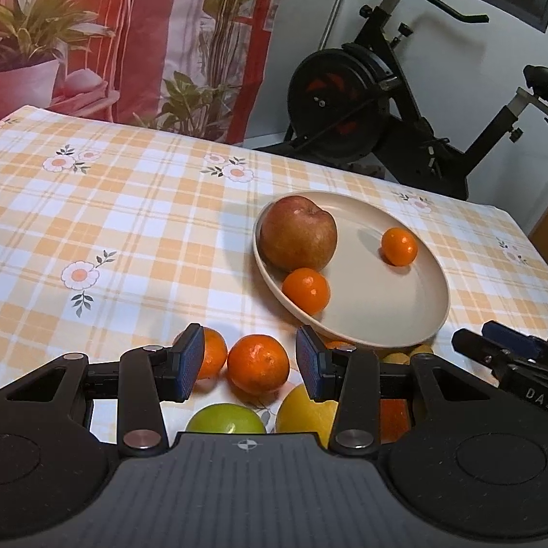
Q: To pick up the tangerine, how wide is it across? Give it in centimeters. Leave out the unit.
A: 3.8
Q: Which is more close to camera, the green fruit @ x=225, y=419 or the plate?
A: green fruit
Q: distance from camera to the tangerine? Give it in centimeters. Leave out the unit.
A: 21.0
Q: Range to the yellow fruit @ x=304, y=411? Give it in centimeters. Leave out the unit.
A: 17.6
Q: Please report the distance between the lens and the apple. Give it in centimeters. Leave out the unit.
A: 27.9
